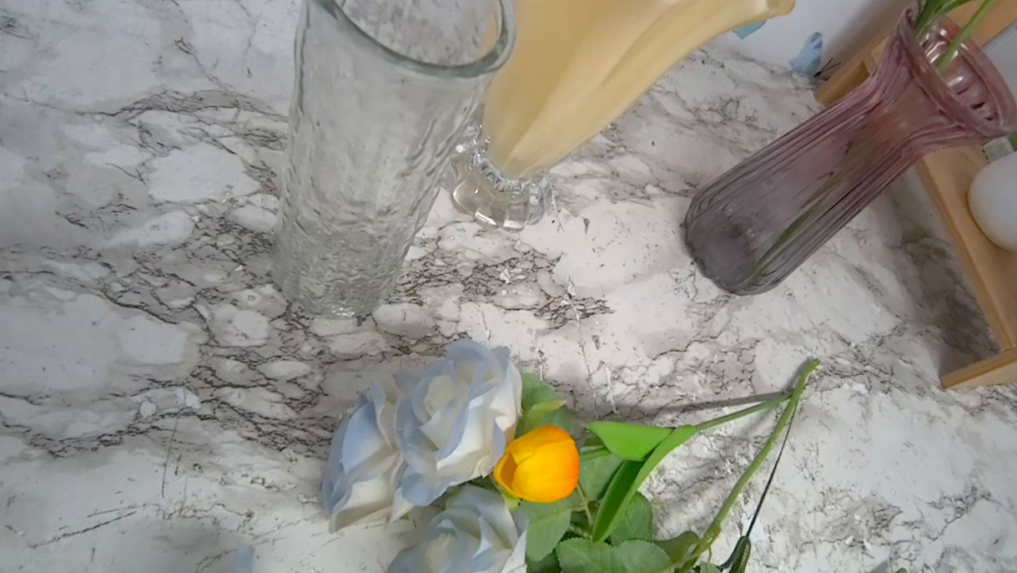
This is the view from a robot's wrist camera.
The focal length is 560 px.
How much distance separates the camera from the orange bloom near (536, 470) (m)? 0.248m
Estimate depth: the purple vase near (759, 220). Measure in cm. 42.3cm
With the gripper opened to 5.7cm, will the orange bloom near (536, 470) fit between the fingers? yes
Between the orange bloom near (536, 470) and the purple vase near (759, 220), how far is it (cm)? 27.9cm
